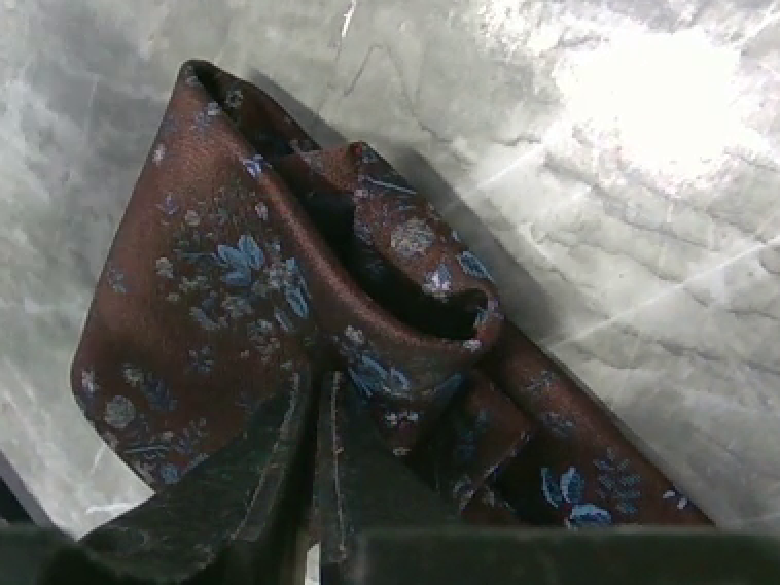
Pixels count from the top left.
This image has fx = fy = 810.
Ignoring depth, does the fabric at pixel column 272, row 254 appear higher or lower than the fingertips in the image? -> In the image, the fabric at pixel column 272, row 254 appears higher than the fingertips.
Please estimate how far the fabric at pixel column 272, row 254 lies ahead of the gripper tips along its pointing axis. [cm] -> 1.0 cm ahead.
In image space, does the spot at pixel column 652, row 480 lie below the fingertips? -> Yes.
